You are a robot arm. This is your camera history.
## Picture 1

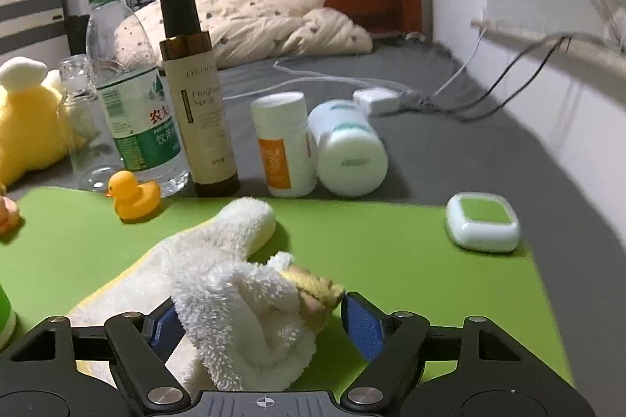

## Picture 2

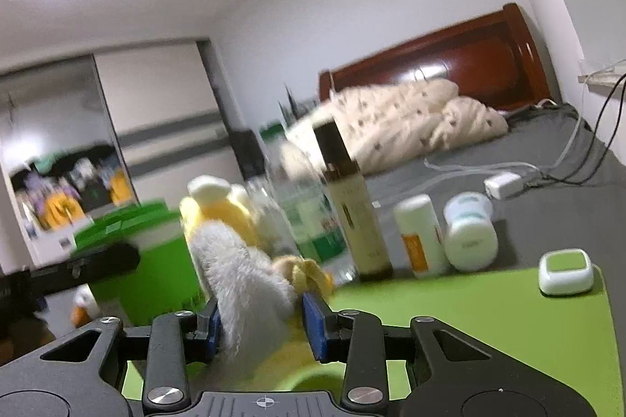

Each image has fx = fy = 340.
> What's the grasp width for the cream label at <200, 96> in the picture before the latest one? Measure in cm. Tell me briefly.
Just about 3.9 centimeters.
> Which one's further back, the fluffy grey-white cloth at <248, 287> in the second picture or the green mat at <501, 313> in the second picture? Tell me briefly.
The green mat, by depth.
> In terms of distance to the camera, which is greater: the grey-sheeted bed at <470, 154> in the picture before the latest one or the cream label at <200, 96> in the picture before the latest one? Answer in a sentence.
The grey-sheeted bed, it's more distant.
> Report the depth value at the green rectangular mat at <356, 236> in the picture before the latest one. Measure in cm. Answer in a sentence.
The depth is 22.8 centimeters.
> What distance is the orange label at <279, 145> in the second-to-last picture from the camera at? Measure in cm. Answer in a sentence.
The camera is 26.2 centimeters from the orange label at <279, 145> in the second-to-last picture.
